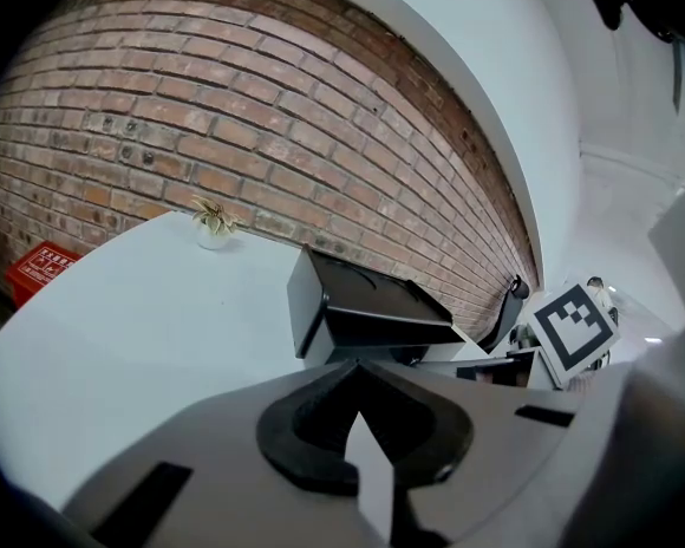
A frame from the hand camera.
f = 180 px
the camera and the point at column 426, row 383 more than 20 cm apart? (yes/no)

no

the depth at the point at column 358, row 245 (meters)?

approx. 0.544 m

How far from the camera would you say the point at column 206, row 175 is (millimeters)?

approx. 322 mm

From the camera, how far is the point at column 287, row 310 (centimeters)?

approx. 23.9 cm

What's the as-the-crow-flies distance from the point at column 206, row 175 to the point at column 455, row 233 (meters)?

approx. 0.873 m

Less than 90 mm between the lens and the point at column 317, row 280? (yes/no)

no

